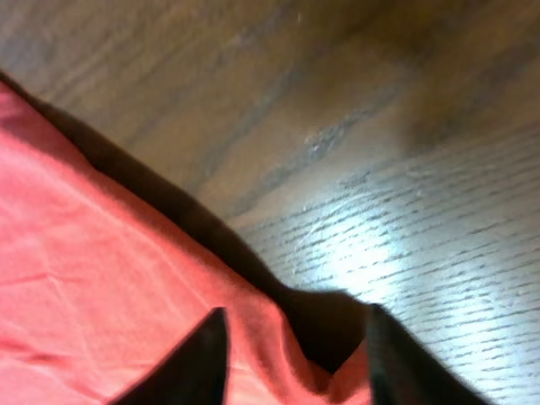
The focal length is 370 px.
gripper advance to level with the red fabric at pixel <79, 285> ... 97 millimeters
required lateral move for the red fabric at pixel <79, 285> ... left
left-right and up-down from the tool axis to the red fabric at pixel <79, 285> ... left by 125 millimeters / down by 60 millimeters
